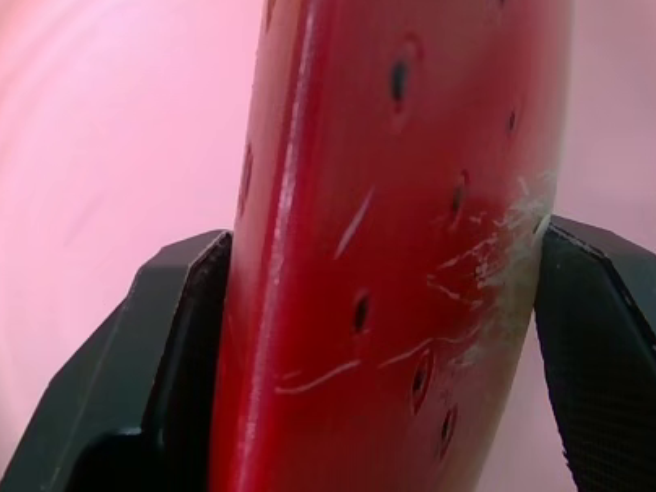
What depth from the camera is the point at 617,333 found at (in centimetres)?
7.2

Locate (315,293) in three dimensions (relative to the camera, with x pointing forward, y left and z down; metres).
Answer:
(0.059, 0.001, 0.004)

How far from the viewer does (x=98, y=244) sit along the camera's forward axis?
0.459 feet

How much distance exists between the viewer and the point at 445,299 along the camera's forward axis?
7.4cm

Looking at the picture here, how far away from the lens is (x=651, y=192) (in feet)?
0.415

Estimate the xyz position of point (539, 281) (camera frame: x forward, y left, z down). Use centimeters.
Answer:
(9.1, -3.0, 0.5)

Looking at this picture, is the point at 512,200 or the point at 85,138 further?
the point at 85,138

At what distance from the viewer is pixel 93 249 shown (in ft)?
0.458

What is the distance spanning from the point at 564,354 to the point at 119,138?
10.7 cm

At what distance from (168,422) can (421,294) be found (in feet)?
0.096

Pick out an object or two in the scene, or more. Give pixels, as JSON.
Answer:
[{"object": "watermelon wedge", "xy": [406, 223]}]

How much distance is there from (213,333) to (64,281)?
0.261 feet

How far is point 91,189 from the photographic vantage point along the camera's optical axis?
0.143 meters

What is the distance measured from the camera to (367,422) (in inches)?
2.70

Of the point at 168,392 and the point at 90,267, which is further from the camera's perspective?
the point at 90,267

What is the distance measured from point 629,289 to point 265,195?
42 mm

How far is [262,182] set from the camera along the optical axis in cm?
6.1

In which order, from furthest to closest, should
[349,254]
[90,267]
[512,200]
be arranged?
[90,267], [512,200], [349,254]
